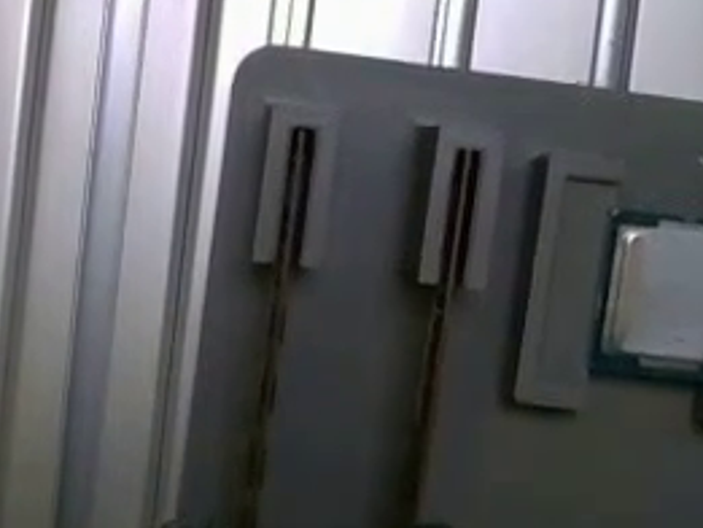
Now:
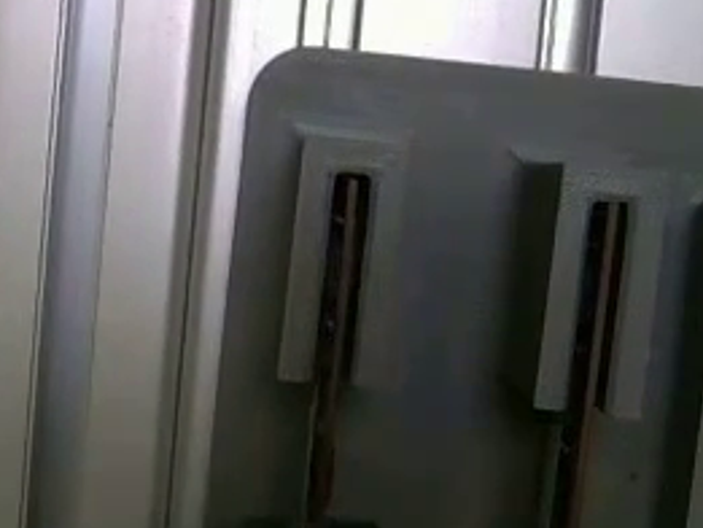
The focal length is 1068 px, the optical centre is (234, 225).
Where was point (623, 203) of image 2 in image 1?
[476, 151]
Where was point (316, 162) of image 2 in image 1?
[280, 121]
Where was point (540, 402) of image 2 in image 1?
[421, 279]
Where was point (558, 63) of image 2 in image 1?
[444, 60]
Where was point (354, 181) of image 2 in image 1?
[303, 133]
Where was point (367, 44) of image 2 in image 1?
[315, 44]
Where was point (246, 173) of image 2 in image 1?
[231, 130]
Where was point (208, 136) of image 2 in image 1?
[205, 104]
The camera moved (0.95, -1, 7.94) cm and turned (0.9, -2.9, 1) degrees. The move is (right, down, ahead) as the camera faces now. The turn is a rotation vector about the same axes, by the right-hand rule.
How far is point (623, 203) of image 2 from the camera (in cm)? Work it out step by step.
Same point in image 1: (476, 151)
Lens distortion: small
Without the rotation = (476, 151) rotated by (-0.9, 2.9, -1) degrees = (532, 162)
Parallax in x = 532 − 623 = -91 px
Pixels from centre = 532 − 234 = 298 px
Depth = (focal length × move right − pixels from centre × move ahead) / parallax = (1068 × 0.95 − 298 × 7.94) / (-91) = (1014.6 − 2366.12) / (-91) = -1351.52 / (-91) = 14.9 cm
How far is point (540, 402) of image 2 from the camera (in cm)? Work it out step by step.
Same point in image 1: (421, 279)
Lens distortion: small
Without the rotation = (421, 279) rotated by (-0.9, 2.9, -1) degrees = (479, 293)
Parallax in y = 293 − 402 = -109 px
Pixels from centre = 293 − 225 = 68 px
Depth = (focal length × move down − pixels from centre × move ahead) / parallax = (1068 × (-1) − 68 × 7.94) / (-109) = (-1068 − 539.92) / (-109) = -1607.92 / (-109) = 14.8 cm
